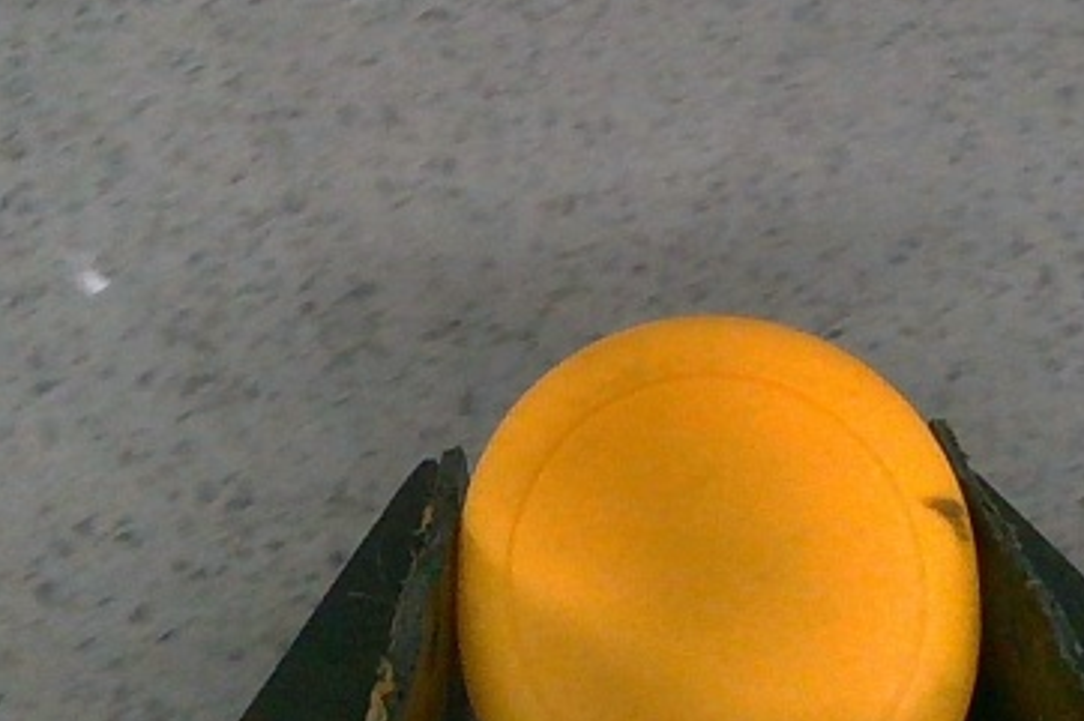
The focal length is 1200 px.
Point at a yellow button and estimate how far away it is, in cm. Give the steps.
Pixel: (720, 617)
Endpoints: (459, 601), (977, 601)
Apparent span = 977 - 459 = 518 px
True span ~ 3.5 cm
Depth = focal length * true span / apparent span = 1200 * 3.5 / 518 = 8.1 cm
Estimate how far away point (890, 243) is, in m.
0.18
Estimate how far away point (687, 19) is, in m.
0.20
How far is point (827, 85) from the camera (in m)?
0.19
